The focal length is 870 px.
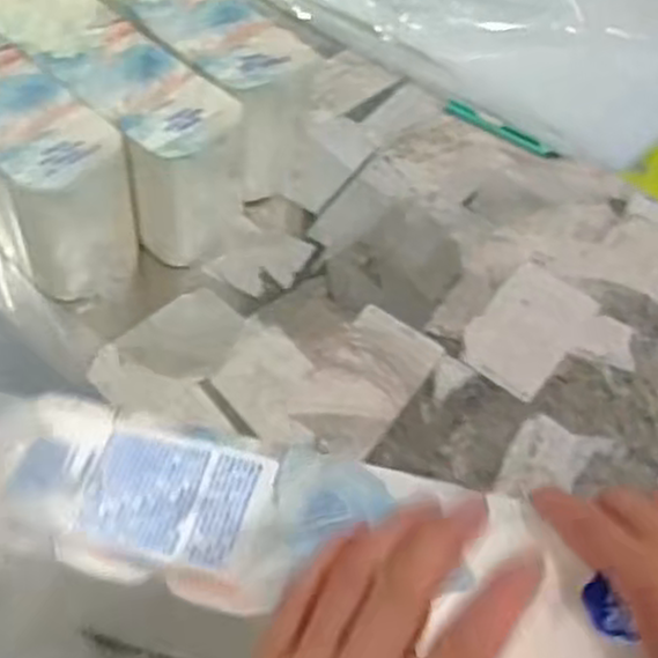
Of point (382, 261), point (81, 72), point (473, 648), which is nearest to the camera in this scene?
point (473, 648)

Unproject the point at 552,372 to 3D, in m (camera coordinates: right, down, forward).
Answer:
(0.179, 0.034, 0.714)

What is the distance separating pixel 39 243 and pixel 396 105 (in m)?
0.41

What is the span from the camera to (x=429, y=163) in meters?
0.84

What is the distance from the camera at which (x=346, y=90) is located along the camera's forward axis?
2.994 ft

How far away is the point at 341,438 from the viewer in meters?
0.67

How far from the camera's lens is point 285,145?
75.4 centimetres

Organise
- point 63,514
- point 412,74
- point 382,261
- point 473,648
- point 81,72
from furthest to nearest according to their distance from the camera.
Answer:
point 412,74
point 382,261
point 81,72
point 63,514
point 473,648

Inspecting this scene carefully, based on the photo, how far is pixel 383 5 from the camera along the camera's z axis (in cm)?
92.3

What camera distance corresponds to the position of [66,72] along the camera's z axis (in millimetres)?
691

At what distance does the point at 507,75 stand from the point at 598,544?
68.7 cm

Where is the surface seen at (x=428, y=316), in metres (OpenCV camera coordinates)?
(0.084, -0.011, 0.743)

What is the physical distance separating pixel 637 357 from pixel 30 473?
1.598 feet

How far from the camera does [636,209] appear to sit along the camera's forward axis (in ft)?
2.73

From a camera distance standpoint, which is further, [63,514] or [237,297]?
[237,297]

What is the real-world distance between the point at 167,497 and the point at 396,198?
0.43 meters

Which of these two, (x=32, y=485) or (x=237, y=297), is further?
(x=237, y=297)

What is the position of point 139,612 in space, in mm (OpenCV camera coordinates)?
(-121, 179, 569)

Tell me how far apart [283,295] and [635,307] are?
0.30 meters

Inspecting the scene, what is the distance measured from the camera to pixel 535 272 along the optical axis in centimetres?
78.1

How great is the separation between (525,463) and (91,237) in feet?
1.24

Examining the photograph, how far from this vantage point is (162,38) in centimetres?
73.1

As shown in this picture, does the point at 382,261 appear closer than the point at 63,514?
No
